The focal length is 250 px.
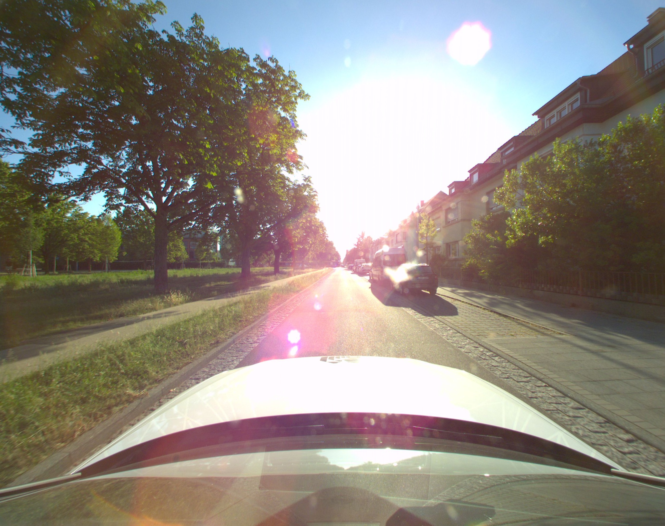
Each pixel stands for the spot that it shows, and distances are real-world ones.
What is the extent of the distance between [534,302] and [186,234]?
21.7 metres

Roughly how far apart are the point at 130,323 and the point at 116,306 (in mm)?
2280

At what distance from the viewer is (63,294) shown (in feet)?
31.4

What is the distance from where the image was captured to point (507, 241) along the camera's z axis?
926 cm

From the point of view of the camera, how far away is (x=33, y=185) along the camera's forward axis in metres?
7.99

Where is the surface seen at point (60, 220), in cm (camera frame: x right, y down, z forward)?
(-2907, -426, 2619)

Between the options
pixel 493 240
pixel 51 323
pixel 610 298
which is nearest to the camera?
pixel 51 323

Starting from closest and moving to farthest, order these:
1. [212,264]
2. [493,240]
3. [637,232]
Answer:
[637,232]
[493,240]
[212,264]

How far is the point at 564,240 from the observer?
7.23m

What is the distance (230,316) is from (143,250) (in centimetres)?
4437

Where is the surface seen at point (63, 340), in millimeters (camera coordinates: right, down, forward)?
(-5279, 1502, 4803)

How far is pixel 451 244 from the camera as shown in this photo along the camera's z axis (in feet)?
71.4

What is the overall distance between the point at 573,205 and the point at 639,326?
3089 mm

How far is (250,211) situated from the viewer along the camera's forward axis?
60.5 ft

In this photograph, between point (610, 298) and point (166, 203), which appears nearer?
point (610, 298)

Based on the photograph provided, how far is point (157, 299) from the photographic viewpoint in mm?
8880

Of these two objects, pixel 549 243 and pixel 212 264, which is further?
pixel 212 264

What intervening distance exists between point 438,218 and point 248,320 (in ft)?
81.0

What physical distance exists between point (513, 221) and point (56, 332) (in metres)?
12.9

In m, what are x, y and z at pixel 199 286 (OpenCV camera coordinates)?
(-8.31, 1.49, 15.03)

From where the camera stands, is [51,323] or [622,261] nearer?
[51,323]

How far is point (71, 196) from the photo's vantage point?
390 inches

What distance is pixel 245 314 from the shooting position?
23.3ft
